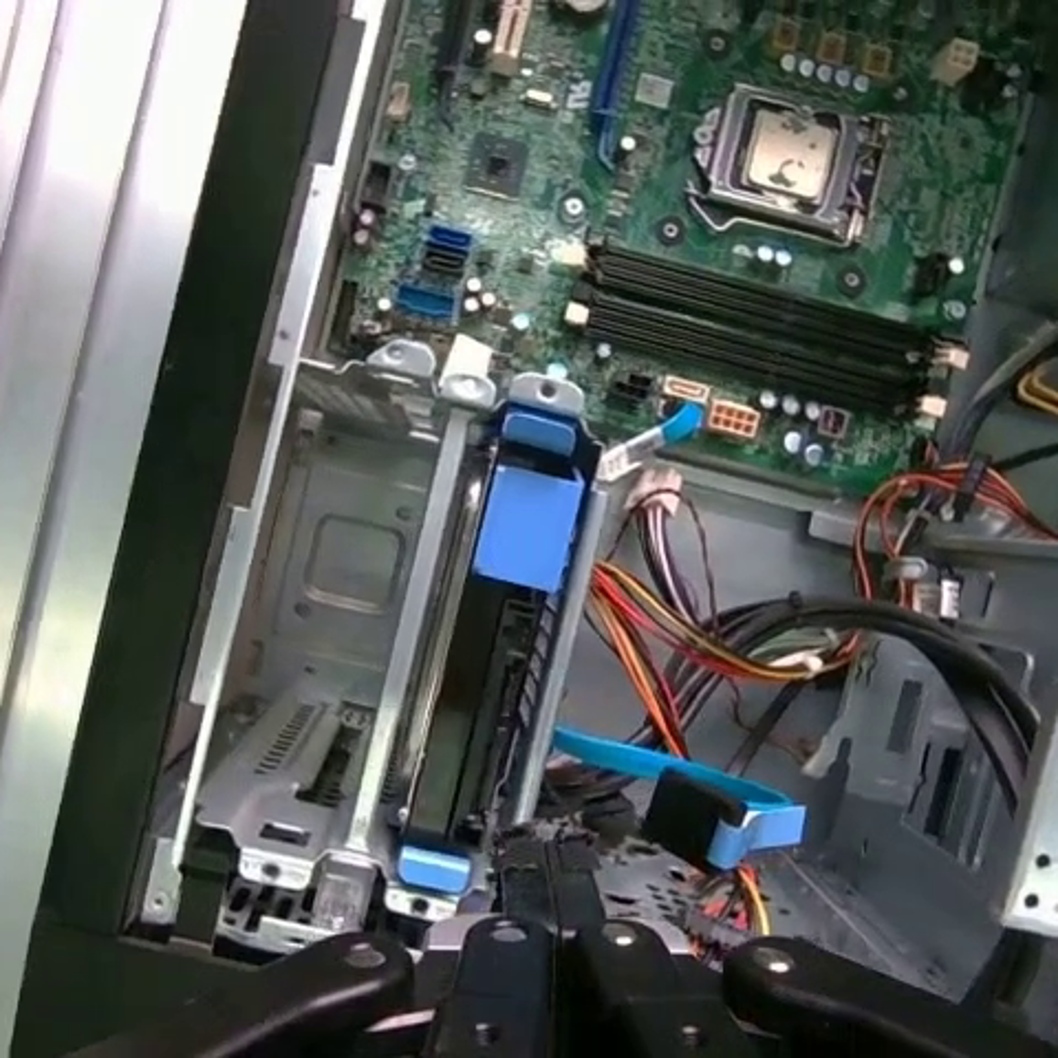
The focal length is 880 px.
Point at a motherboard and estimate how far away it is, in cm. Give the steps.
Position in the image: (724, 208)
Edge pixels: (380, 117), (987, 261)
Apparent span = sqrt((987 - 380)^2 + (261 - 117)^2) = 624 px
Real span ≈ 25.1 cm
Distance = focal length * real span / apparent span = 880 * 25.1 / 624 = 35.4 cm
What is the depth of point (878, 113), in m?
0.346
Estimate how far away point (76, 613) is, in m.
0.364
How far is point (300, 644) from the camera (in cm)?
36.0
